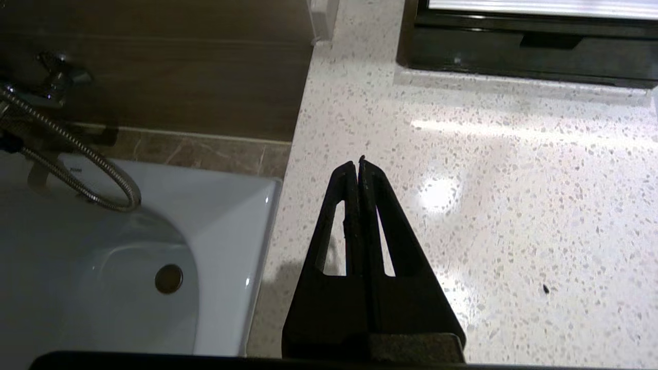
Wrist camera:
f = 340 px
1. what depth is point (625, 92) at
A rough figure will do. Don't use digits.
thirty centimetres
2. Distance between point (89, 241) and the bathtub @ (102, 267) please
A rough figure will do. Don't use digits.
eleven centimetres
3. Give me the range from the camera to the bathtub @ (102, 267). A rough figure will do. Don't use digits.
ninety-four centimetres
